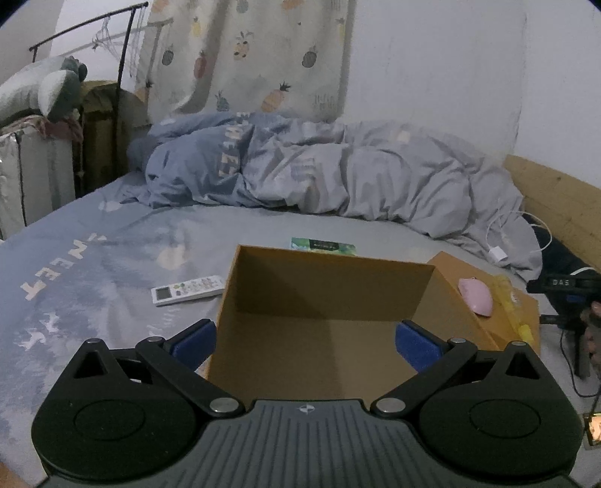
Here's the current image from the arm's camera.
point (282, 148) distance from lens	0.93m
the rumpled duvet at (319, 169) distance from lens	0.83m
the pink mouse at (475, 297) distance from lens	0.43m
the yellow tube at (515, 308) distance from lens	0.41m
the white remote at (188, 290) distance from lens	0.42m
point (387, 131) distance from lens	1.07m
